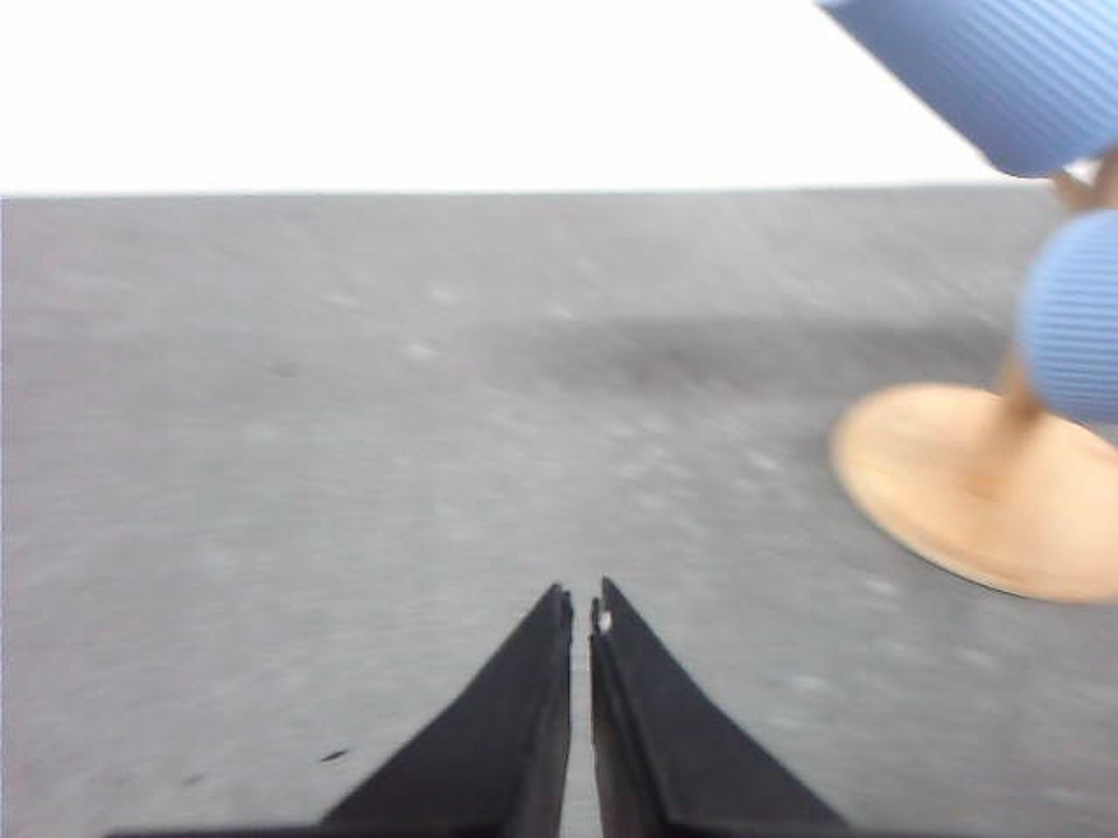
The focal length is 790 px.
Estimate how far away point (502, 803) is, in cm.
7.2
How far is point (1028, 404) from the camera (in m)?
0.371
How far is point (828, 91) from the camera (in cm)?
71.6
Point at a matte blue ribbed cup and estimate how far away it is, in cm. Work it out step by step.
Pixel: (1069, 304)
Edge pixels: (1068, 224), (1068, 416)
Span in pixels = 416 − 224 = 192 px
True span ≈ 7.3 cm
Distance from the camera = focal length × true span / span in pixels = 790 × 7.3 / 192 = 30.0 cm
